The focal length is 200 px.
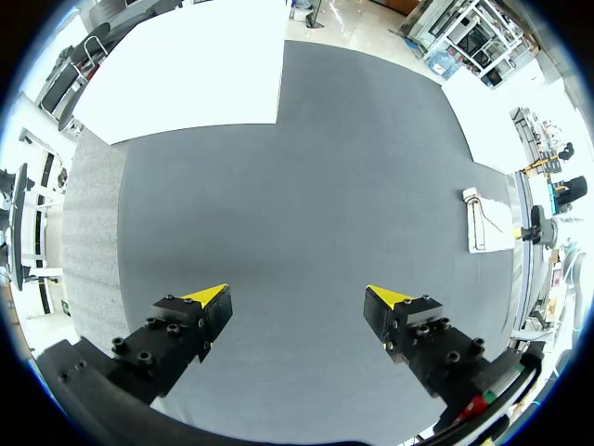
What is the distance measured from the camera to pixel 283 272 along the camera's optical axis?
0.284 meters

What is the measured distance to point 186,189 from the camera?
27.9 cm

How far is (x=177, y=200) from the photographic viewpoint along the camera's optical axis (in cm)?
27.5

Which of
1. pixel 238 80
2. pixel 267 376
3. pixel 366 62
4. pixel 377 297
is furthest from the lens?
pixel 366 62

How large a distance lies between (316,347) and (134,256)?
0.344m

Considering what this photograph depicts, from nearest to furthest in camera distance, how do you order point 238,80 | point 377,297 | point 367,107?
point 377,297 → point 238,80 → point 367,107

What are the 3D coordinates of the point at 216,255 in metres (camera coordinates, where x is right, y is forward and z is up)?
(-0.119, 0.273, -0.051)

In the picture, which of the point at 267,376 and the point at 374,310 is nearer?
the point at 374,310

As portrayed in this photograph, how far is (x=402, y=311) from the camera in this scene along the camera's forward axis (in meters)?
0.070

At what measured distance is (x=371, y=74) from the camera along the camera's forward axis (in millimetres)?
383

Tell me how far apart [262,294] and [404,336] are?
0.239 metres

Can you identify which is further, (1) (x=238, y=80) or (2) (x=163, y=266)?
(1) (x=238, y=80)

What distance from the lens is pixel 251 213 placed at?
0.950ft

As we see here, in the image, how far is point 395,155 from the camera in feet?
1.134

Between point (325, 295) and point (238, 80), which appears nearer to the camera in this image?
point (325, 295)

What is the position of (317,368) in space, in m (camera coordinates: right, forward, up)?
(0.036, 0.267, -0.251)

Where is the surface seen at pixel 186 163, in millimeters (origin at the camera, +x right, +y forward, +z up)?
(-187, 285, 99)

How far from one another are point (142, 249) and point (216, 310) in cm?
27.3

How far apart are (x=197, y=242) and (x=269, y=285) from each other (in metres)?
0.128

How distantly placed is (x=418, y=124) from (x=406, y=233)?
0.288 m

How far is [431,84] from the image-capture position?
43.5cm

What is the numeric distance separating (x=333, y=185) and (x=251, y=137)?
16.2cm

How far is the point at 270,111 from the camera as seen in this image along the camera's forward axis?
0.313 meters
